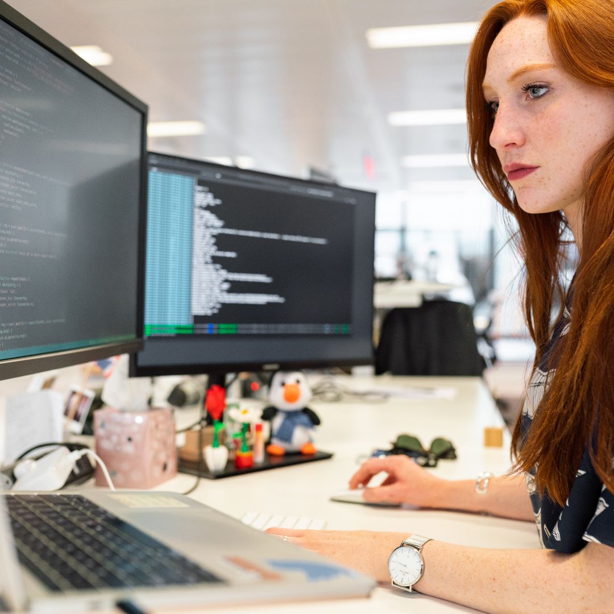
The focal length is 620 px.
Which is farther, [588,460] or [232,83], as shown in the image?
[232,83]

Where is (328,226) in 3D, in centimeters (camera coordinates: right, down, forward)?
(5, -18, 136)

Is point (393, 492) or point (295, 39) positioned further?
point (295, 39)

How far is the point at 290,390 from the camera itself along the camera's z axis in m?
1.21

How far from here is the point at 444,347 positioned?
2504mm

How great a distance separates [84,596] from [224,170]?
93cm

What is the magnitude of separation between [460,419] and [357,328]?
410 millimetres

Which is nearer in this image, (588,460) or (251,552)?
(251,552)

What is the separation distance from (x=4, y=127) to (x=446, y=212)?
10.9m

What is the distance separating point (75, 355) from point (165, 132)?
603 cm

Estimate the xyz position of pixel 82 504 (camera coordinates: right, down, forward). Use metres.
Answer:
(-0.20, 0.18, 0.56)

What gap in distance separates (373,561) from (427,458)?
0.53 m

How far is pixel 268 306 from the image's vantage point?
1.25m

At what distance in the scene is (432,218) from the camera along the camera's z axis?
11.3 m

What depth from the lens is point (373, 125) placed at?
6371 millimetres

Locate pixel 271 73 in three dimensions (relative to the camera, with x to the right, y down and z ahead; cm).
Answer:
(-27, -178, 473)

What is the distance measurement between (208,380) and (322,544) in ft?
2.03

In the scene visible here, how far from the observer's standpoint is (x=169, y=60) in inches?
175

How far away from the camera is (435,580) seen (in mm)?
627

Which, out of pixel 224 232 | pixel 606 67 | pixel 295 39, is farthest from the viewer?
pixel 295 39

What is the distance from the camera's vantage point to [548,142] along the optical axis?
716mm

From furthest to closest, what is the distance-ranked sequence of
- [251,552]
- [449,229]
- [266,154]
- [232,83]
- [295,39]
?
1. [449,229]
2. [266,154]
3. [232,83]
4. [295,39]
5. [251,552]

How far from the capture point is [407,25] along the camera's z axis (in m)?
3.87
